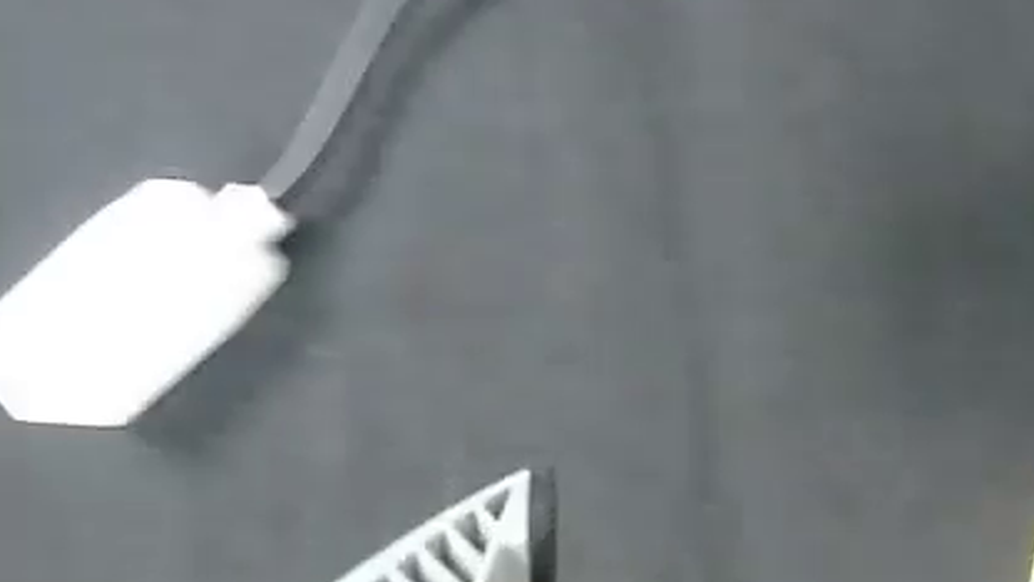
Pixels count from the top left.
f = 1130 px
From the image, the width of the white connector at <128, 307> is estimated at 36 millimeters.
The length of the white connector at <128, 307> is about 64 millimeters.
The distance between the lens and the white connector at <128, 307> is 211 millimeters.
